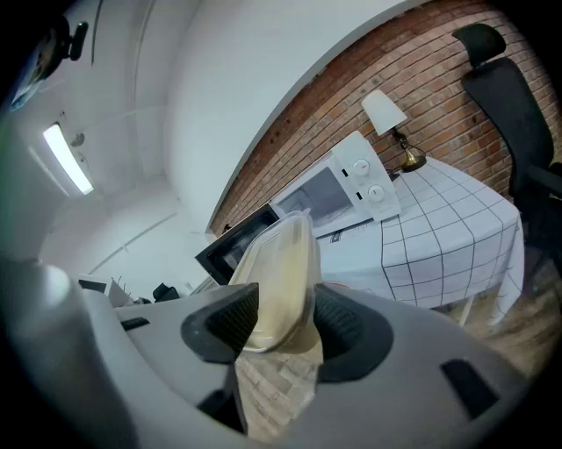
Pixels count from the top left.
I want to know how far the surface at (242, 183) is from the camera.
130.2 cm
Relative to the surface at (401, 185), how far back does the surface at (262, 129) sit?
35.9 cm
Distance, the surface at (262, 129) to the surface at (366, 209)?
79.9 cm
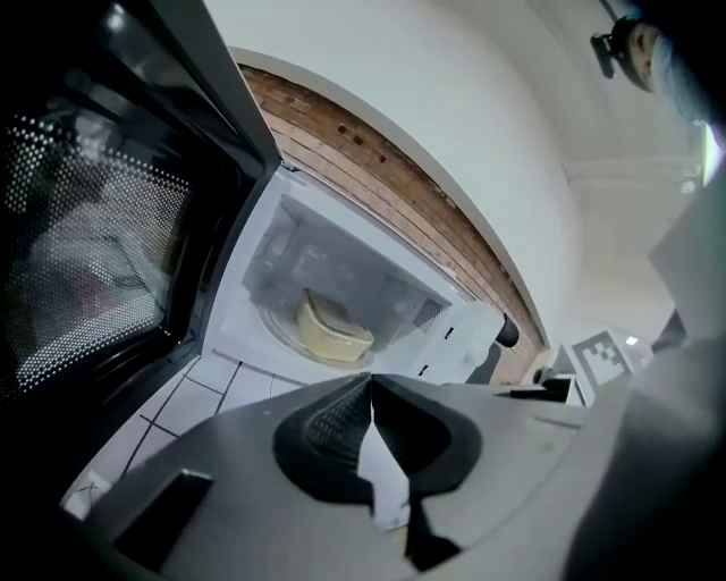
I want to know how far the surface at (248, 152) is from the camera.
8.7 cm
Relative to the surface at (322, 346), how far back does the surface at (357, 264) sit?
23.6 cm
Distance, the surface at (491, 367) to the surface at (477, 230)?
94.7 cm
